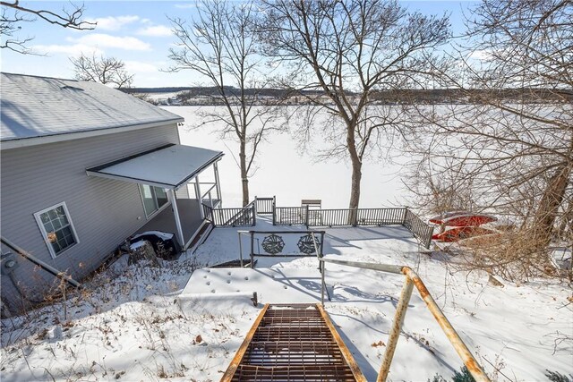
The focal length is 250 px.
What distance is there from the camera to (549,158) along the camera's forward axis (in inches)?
153

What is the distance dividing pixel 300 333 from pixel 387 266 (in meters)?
1.71

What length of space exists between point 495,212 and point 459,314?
2.04m

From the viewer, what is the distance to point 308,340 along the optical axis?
9.78ft

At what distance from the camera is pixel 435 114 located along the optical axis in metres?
4.29

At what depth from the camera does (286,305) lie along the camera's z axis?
4.41 m

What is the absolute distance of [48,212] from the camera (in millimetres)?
6473

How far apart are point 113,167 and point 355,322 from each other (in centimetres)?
843

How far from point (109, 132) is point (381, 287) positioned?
907cm

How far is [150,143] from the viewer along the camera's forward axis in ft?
35.2

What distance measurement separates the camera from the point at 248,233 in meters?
6.49

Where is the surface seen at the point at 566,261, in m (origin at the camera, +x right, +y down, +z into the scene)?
(6.29, 1.59, 5.55)

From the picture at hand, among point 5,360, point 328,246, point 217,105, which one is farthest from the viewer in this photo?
point 217,105

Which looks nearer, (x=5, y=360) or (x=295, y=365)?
(x=295, y=365)

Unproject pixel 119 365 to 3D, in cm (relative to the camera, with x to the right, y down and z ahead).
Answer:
(-197, 206, 292)

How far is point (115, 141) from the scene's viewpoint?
28.2ft

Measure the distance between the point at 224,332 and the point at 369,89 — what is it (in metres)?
11.6

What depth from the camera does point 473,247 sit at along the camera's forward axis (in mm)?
5598

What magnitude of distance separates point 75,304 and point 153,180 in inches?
150

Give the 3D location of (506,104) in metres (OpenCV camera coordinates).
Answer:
(3.35, -1.32, 3.76)

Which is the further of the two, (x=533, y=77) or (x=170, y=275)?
(x=170, y=275)

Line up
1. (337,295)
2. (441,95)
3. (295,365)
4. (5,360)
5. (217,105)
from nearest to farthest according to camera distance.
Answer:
(295,365) → (5,360) → (441,95) → (337,295) → (217,105)

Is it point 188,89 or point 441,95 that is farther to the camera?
point 188,89
